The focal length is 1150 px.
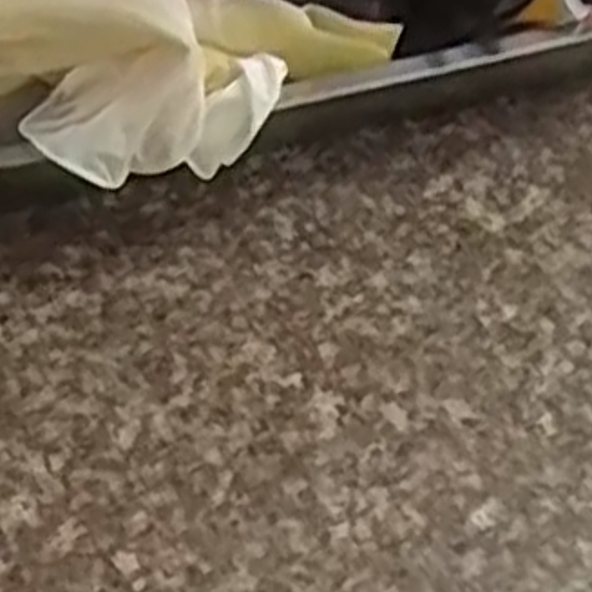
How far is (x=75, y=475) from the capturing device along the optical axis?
16.47 inches

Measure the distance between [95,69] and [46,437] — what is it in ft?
0.495

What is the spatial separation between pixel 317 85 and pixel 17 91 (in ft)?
0.417

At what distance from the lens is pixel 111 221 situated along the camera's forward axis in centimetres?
51.2

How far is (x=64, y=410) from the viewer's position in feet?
1.445

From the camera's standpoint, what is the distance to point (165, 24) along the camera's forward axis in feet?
1.538

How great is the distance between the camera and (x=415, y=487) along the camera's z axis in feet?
1.353

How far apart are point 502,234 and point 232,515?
0.177 metres

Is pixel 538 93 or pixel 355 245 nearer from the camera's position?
pixel 355 245

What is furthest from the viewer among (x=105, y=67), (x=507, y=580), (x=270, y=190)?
(x=270, y=190)

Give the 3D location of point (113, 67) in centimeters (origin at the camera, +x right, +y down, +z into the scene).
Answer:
(-7.4, -9.2, 46.6)

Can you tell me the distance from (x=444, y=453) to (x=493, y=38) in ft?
0.638

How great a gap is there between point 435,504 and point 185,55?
19.9cm

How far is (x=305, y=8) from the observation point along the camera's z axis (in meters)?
0.490

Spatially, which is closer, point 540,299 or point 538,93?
point 540,299

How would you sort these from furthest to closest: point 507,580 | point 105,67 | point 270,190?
point 270,190
point 105,67
point 507,580

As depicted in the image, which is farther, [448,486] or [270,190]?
[270,190]

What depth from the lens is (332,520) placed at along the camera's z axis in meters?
0.403

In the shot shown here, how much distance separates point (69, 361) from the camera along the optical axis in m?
0.457

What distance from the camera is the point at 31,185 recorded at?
521 mm

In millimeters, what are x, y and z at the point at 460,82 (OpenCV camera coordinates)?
(77, -100, 548)

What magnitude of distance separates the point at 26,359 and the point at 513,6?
25.7 cm

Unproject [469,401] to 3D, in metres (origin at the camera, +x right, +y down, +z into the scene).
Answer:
(0.065, 0.039, 0.436)
